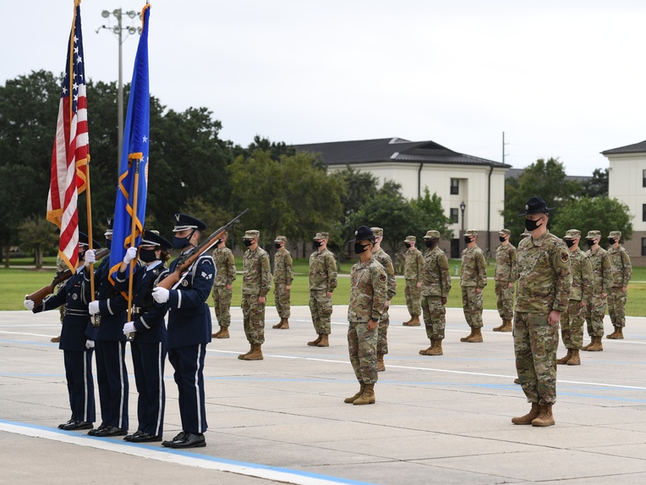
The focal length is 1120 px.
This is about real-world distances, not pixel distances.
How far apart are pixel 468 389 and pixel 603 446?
4.51 meters

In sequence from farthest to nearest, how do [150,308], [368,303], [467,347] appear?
[467,347], [368,303], [150,308]

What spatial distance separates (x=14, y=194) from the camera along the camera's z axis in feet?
247

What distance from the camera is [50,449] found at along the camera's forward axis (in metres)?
9.52

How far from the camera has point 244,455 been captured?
9279 mm

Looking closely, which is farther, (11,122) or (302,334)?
(11,122)

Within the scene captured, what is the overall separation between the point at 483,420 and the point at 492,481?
3241mm

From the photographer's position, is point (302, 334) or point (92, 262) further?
point (302, 334)

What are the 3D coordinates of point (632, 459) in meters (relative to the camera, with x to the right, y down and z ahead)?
(2.52, 1.77, 9.09)

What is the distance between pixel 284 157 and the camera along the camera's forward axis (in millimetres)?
74515

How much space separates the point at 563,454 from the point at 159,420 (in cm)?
353

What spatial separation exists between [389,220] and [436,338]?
5674 cm

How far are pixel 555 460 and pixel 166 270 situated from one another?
12.5 feet

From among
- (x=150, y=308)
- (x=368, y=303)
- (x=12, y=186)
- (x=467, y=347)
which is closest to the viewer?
(x=150, y=308)

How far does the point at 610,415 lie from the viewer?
38.6ft

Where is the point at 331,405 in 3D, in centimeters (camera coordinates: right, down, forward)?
(9, 182, 1252)

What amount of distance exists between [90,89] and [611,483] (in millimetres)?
73294

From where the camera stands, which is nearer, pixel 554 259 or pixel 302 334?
pixel 554 259

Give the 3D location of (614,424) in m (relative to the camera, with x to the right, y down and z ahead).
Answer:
(2.89, 1.80, 11.05)

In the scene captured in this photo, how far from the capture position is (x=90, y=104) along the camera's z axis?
250 feet

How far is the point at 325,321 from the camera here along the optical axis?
21176mm

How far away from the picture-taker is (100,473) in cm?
843

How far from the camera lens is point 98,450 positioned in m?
9.50
